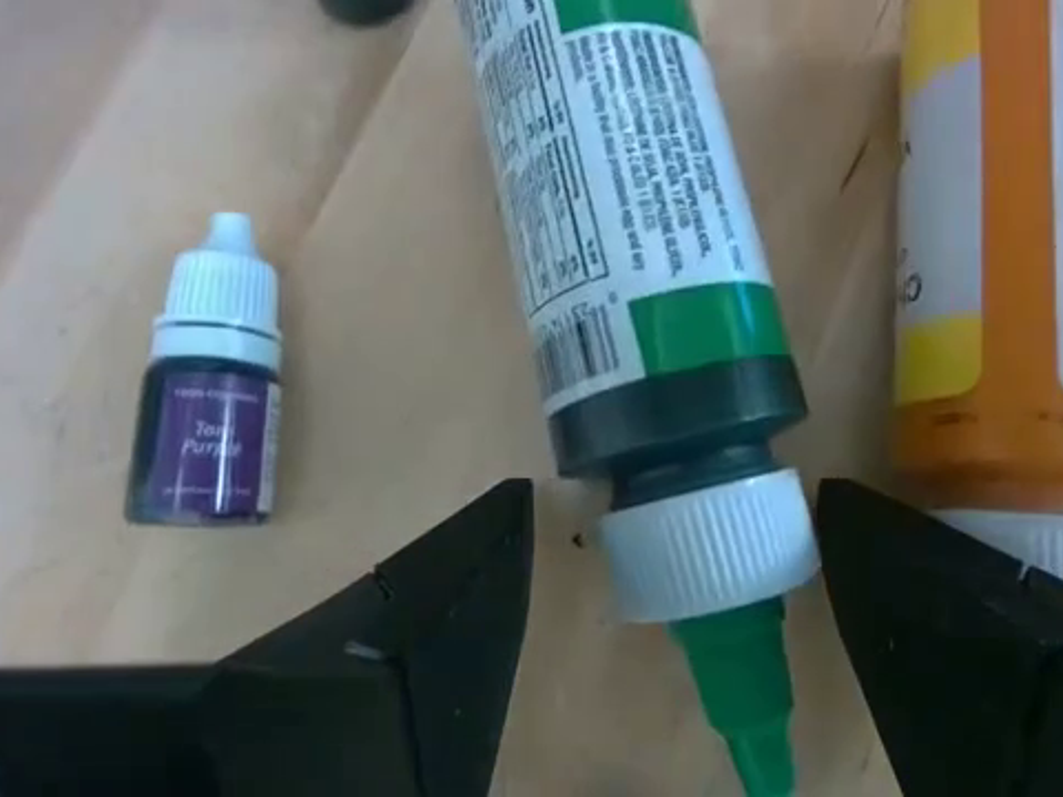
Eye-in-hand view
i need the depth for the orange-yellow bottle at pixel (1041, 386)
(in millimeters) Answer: Looks like 84 mm.
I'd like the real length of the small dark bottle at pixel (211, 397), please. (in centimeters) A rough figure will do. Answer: My estimate is 5 cm.
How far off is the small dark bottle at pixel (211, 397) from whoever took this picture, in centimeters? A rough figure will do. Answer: Close to 10 cm.
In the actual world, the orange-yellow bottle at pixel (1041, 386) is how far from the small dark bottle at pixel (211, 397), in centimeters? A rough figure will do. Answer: Roughly 11 cm in a straight line.
